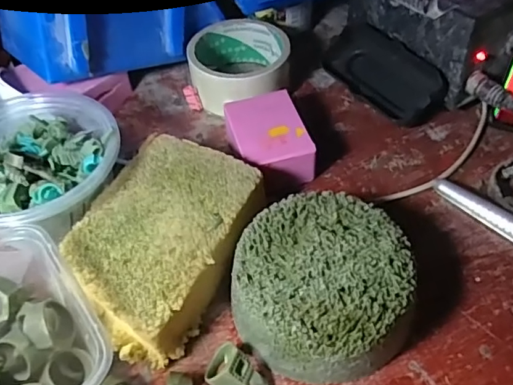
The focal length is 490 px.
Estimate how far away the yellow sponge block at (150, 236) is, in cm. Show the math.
Endpoints: (223, 152), (118, 357)
Physical span ≈ 14.7 cm
Apparent span = sqrt((223 - 118)^2 + (357 - 152)^2) = 230 px
Distance from the camera = focal length * physical span / apparent span = 490 * 14.7 / 230 = 31.3 cm
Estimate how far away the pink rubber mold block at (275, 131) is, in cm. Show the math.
Endpoints: (286, 89), (286, 173)
Physical span ≈ 6.4 cm
Apparent span = 173 - 89 = 84 px
Distance from the camera = focal length * physical span / apparent span = 490 * 6.4 / 84 = 37.3 cm
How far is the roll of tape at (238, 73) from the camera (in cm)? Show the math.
Endpoints: (185, 52), (290, 52)
Physical span ≈ 9.1 cm
Apparent span = 290 - 185 = 105 px
Distance from the camera = focal length * physical span / apparent span = 490 * 9.1 / 105 = 42.5 cm
